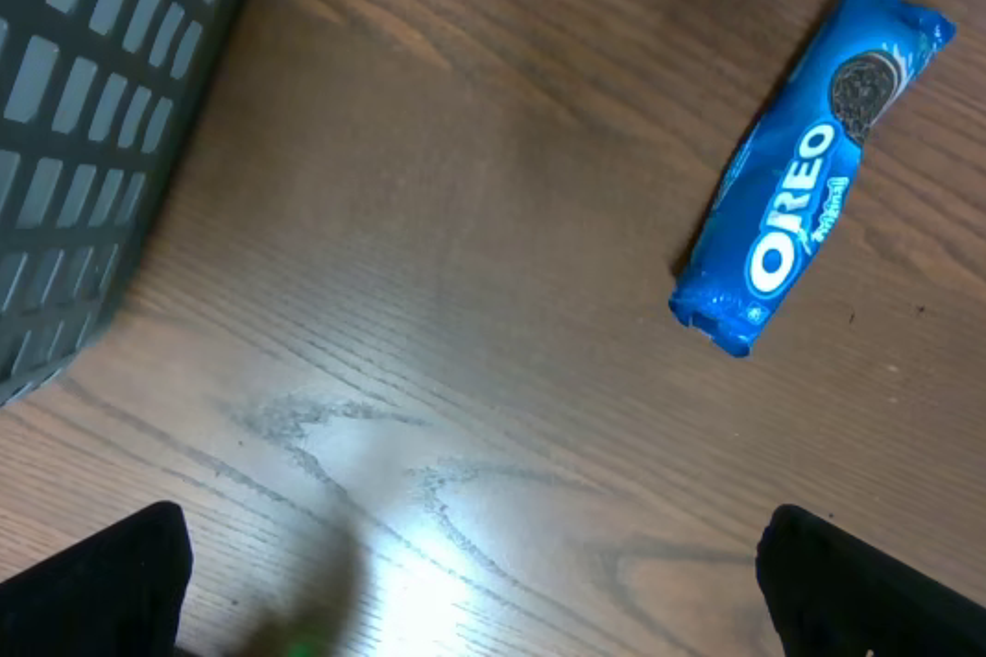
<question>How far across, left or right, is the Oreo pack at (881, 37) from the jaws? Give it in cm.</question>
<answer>Approximately 20 cm to the right.</answer>
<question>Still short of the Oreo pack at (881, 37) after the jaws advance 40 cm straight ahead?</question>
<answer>no</answer>
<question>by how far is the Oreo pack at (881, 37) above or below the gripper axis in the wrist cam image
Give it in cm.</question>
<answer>Target offset 7 cm up.</answer>
